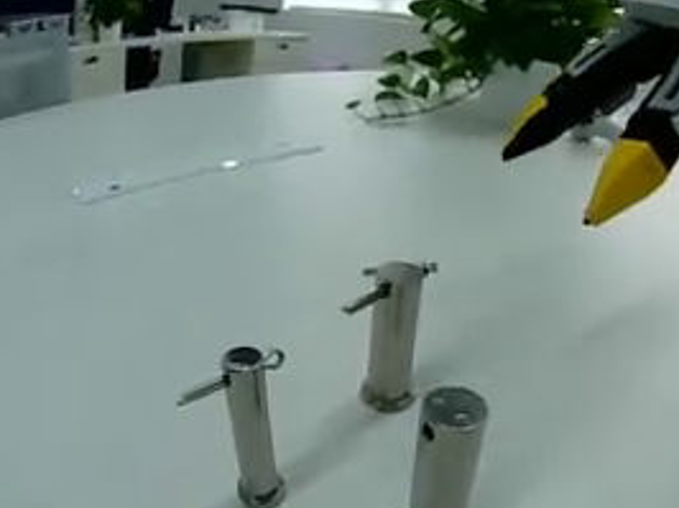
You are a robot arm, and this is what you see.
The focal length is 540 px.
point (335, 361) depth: 10.7 inches
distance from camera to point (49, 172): 21.7 inches
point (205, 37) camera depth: 125.1 inches
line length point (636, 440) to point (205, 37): 136.2 inches
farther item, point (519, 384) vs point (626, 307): point (626, 307)
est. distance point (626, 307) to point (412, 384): 7.4 inches
